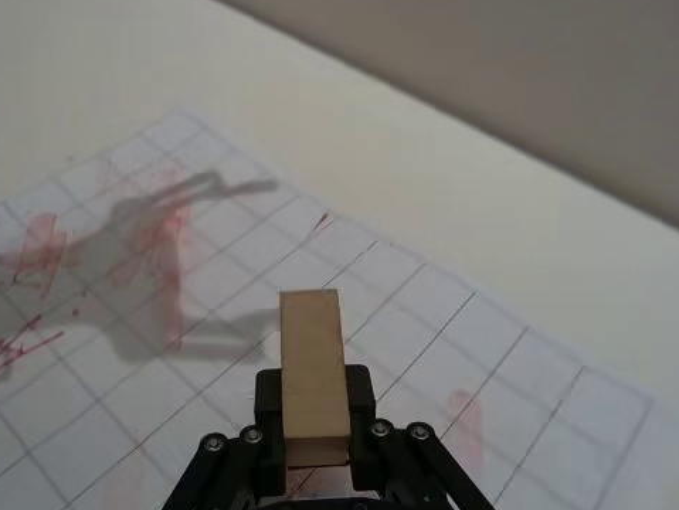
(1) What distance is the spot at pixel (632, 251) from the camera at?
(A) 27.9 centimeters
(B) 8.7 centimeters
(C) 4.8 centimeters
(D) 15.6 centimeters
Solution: A
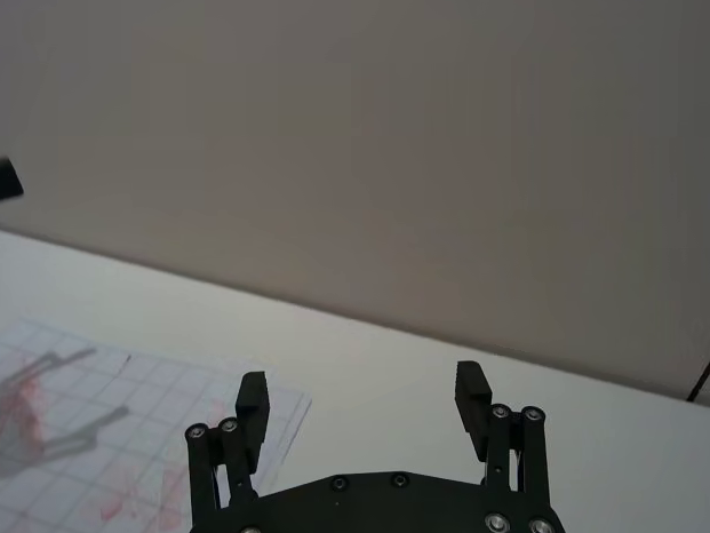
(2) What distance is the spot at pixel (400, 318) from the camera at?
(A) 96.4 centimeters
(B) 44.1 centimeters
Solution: B
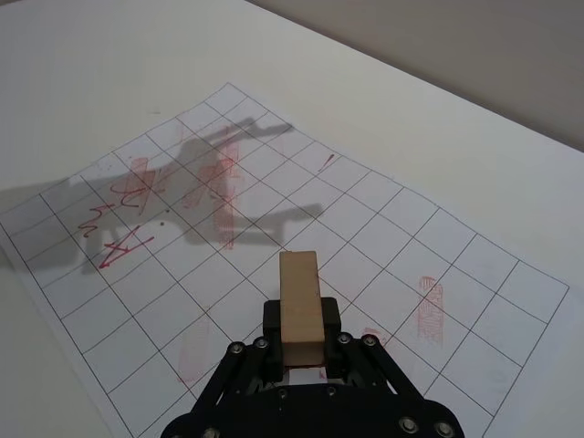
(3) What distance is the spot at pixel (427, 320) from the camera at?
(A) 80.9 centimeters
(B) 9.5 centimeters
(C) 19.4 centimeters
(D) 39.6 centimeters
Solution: C
